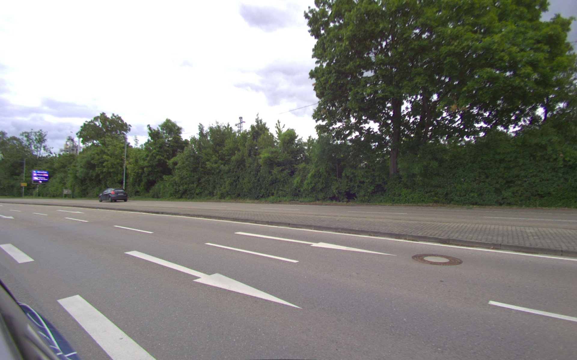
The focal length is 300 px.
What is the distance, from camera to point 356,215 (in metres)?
13.2

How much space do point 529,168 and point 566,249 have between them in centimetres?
1171

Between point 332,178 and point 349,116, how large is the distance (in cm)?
448

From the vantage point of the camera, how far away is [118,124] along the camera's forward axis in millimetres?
48403

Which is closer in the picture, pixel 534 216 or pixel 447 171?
pixel 534 216

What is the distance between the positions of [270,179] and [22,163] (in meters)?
71.5

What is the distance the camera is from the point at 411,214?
13308mm

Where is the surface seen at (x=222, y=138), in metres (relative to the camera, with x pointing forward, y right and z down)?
(30.42, -6.22, -4.05)

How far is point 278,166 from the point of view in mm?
25491

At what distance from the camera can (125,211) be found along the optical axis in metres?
18.2

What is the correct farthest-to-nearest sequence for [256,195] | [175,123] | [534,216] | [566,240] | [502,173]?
[175,123], [256,195], [502,173], [534,216], [566,240]

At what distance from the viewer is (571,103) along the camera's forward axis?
651 inches

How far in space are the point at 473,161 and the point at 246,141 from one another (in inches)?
697

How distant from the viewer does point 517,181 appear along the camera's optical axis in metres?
15.5

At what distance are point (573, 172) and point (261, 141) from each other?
20330 millimetres

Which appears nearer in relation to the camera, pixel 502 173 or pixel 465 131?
pixel 502 173

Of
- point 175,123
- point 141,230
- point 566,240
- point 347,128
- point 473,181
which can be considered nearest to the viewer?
point 566,240

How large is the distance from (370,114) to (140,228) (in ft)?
45.2

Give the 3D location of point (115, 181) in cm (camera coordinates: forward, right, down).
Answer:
(4061, -2285, 28)

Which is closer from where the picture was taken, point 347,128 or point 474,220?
point 474,220

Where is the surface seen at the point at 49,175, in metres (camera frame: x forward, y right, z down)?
(58.66, -45.95, -0.70)

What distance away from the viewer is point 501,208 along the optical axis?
15.2 meters

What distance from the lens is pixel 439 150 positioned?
55.7 ft
